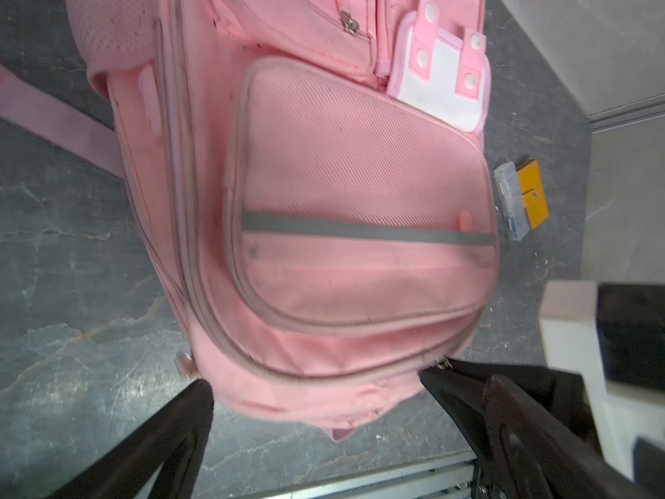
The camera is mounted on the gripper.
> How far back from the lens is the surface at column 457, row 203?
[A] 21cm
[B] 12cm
A
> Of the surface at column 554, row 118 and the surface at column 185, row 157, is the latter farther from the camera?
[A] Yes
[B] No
B
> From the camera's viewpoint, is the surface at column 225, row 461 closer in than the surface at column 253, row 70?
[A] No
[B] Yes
A
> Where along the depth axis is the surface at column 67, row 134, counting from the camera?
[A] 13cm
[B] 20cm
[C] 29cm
B
